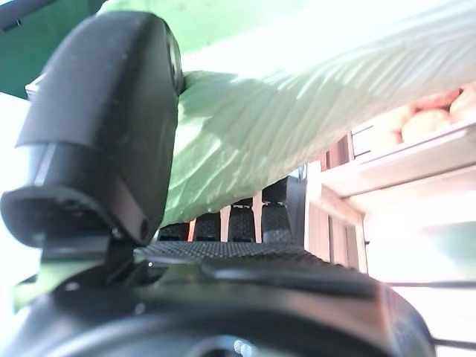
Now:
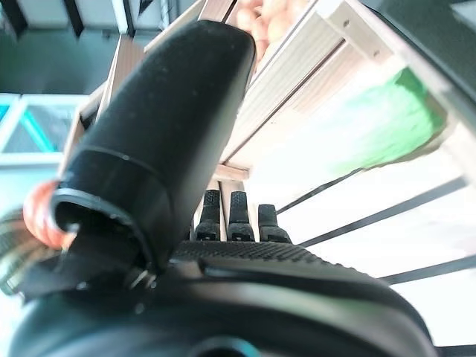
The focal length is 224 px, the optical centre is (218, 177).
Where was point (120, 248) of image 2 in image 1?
on the gripper
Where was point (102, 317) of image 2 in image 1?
on the gripper
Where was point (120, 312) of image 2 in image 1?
on the gripper
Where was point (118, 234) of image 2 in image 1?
on the gripper
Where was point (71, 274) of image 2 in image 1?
on the gripper
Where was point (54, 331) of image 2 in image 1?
on the gripper
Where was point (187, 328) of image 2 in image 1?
on the gripper
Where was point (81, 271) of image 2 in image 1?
on the gripper
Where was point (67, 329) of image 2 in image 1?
on the gripper
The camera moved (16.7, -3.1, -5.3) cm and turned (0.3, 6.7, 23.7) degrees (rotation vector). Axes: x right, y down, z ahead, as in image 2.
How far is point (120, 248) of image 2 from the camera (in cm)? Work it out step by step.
Same point in image 1: it moves with the camera, so can't triangulate
Depth by eye ≈ 5.0 cm
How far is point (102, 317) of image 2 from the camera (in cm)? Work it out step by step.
Same point in image 1: it moves with the camera, so can't triangulate
Depth by eye ≈ 4.3 cm
